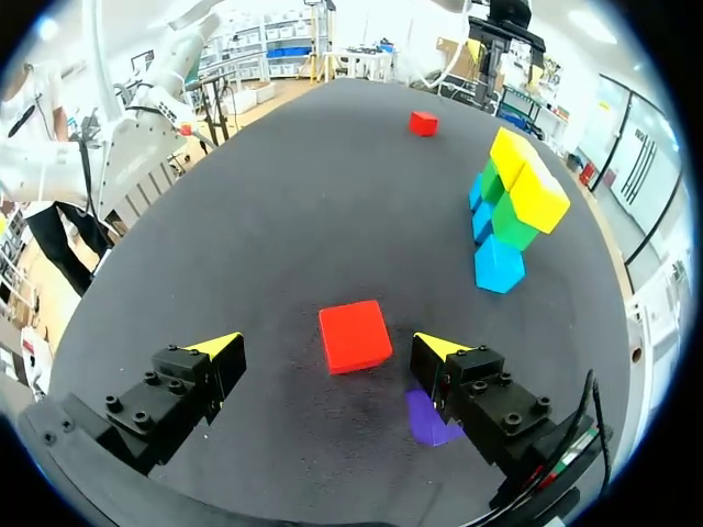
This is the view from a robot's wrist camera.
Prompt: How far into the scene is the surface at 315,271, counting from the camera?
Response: Approx. 0.158 metres

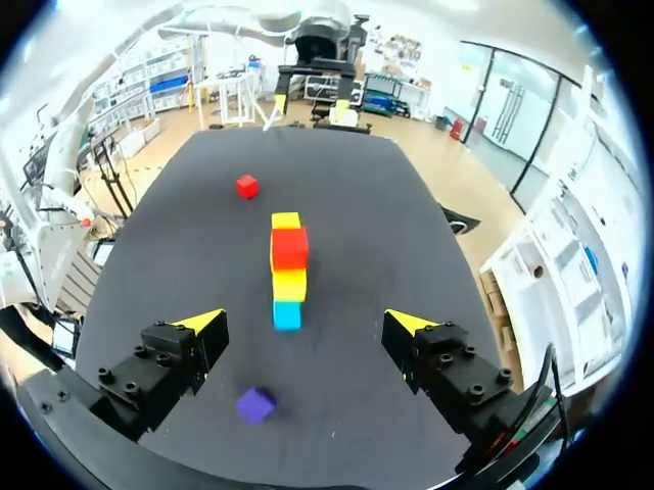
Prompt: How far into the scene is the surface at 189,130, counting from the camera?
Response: Approx. 2.383 metres

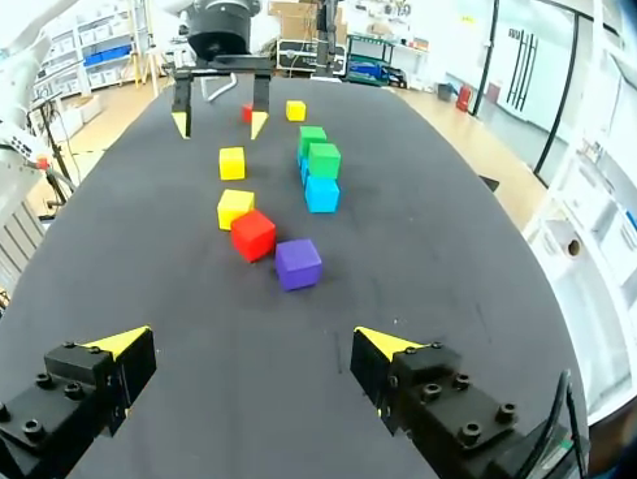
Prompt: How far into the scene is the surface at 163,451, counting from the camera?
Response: Approx. 0.121 metres

